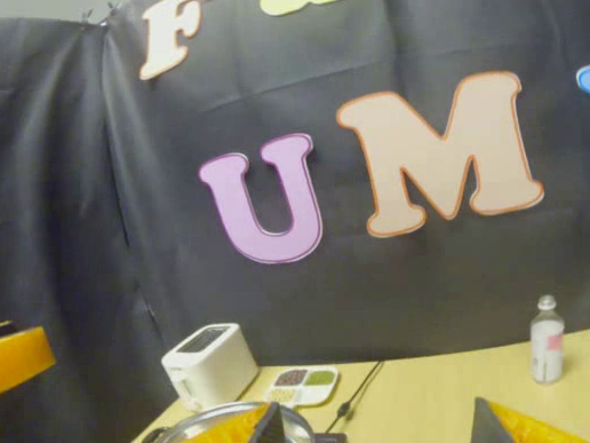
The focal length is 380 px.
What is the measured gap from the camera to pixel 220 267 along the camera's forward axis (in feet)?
2.86

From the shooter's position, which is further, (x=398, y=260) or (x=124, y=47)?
(x=124, y=47)

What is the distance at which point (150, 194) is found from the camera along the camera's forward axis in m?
0.89

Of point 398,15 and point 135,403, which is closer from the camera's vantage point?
point 398,15

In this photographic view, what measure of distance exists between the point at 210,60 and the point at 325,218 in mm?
486

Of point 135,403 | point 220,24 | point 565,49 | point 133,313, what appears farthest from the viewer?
point 133,313

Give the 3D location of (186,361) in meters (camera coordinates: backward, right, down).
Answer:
(-0.698, -0.238, 0.318)

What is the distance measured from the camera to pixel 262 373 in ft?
2.83

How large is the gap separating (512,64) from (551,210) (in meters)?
0.35

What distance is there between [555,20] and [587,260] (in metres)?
0.61

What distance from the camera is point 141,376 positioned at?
2.767 ft

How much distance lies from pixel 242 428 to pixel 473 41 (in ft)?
2.60

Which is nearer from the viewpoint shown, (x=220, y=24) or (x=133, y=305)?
(x=220, y=24)

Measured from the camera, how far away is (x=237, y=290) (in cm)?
87.3

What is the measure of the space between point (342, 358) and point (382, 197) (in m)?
0.45

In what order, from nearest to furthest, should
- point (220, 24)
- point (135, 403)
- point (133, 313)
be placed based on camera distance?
point (220, 24) → point (135, 403) → point (133, 313)

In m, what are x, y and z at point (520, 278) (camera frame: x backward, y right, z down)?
(-0.657, 0.469, 0.131)

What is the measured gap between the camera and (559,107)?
564 mm

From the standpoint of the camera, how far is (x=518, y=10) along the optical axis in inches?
21.60

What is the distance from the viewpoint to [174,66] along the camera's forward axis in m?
0.79

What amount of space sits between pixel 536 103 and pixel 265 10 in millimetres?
630

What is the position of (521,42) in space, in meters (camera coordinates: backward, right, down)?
(-0.564, 0.429, -0.433)

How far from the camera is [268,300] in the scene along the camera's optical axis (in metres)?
0.85
